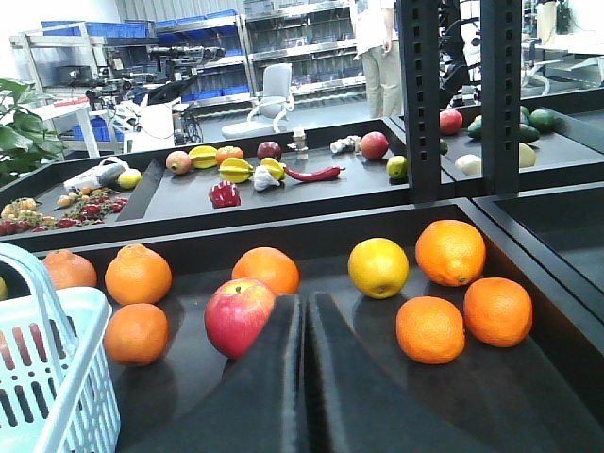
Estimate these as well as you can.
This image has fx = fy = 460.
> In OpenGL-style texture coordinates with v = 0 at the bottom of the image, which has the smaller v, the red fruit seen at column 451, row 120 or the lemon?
the lemon
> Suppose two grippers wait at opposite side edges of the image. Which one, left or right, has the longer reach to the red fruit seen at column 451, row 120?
left
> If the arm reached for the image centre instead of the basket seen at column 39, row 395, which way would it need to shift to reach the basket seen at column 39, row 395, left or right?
left
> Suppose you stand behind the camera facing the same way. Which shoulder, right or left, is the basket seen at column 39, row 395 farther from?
right
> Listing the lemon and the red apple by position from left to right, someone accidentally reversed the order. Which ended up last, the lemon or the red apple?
the red apple
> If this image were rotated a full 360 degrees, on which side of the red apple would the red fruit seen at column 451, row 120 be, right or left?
right
